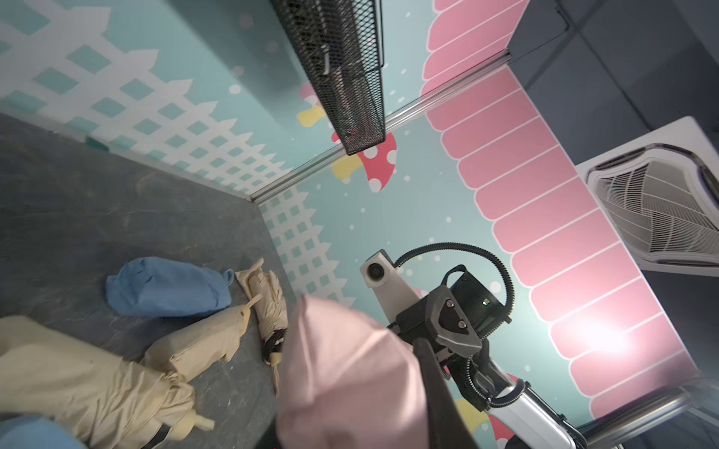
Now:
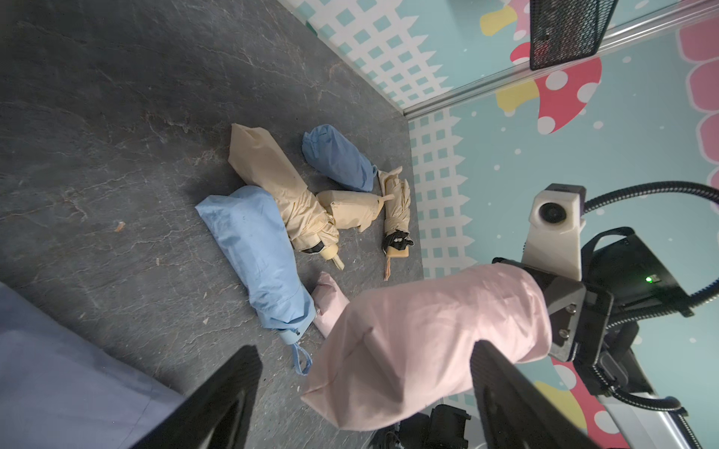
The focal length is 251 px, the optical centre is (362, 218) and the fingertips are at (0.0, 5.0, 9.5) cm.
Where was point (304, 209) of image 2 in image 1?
[121, 397]
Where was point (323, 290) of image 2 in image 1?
out of view
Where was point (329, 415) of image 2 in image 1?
out of view
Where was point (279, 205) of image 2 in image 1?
[66, 421]
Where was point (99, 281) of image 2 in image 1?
out of view
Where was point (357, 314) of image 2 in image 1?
out of view
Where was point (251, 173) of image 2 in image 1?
out of view
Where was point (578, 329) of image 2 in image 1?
[448, 366]
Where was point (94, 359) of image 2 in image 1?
out of view
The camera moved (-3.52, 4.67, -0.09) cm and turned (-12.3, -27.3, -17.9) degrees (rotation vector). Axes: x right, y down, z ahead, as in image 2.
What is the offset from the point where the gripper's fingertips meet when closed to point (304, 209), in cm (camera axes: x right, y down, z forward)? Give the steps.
Match in image 1: (121, 397)
Lens distortion: small, but non-square pixels can throw off triangulation
Estimated depth ≈ 31.5 cm
Right of the camera = (x - centre x) * depth / focal length = (304 - 362) * 31.5 / 251 = -7.3 cm
Down from the camera = (y - centre y) * depth / focal length = (209 - 218) * 31.5 / 251 = -1.1 cm
From the fingertips = (right, down, depth) - fingertips = (-7.3, -1.1, 31.5) - (0.0, 5.0, 9.5) = (-7.3, -6.1, 22.0) cm
Between the fingers? no
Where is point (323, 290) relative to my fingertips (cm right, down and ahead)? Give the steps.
Match in image 1: out of view, so can't triangulate
Estimated depth ≈ 35.6 cm
Right of the camera ≈ -5.5 cm
Down from the camera ≈ 9.5 cm
From the fingertips = (right, down, depth) - fingertips = (-5.5, 9.5, 35.6) - (0.0, 5.0, 9.5) = (-5.5, 4.5, 26.1) cm
Between the fingers? no
